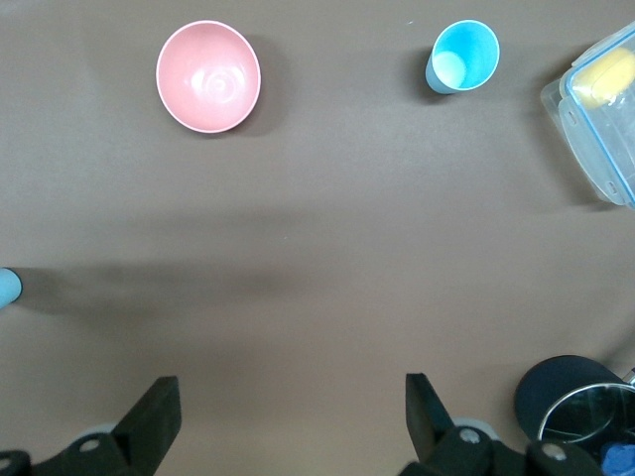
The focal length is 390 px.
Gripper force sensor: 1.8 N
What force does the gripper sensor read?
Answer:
1.8 N
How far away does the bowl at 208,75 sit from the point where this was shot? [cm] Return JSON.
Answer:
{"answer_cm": 52.1}
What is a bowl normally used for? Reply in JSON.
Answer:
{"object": "bowl", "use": "holding food"}
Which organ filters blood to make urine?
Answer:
The kidney
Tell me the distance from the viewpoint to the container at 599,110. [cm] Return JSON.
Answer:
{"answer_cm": 44.8}
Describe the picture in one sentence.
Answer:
A pink bowl, a light blue cup, a clear container with something yellow inside and a dark metal-rimmed mug sit on a plain greyish surface, with dark gripper parts at the bottom edge.
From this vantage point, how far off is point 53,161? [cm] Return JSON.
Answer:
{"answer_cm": 56.3}
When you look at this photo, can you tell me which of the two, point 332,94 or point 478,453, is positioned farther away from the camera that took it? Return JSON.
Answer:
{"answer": "point 332,94"}
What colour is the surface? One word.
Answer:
Grey
